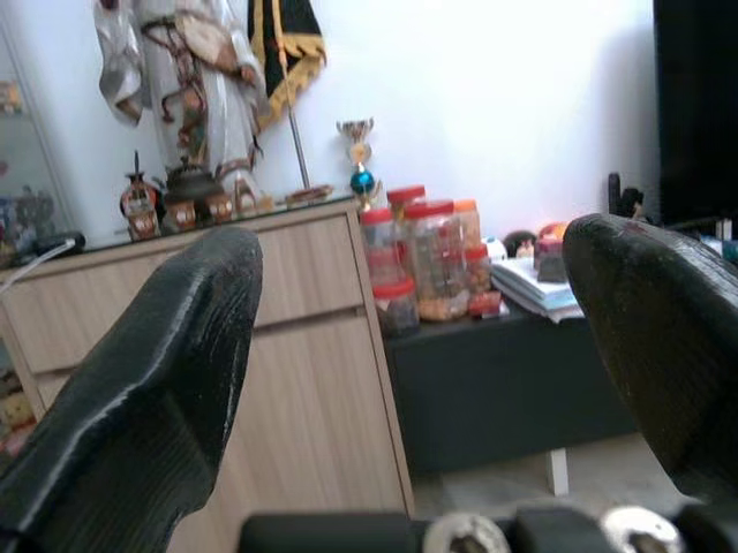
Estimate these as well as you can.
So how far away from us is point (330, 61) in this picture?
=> ~125.6 cm
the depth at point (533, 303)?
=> ~99.9 cm
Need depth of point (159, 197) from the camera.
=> ~119.5 cm
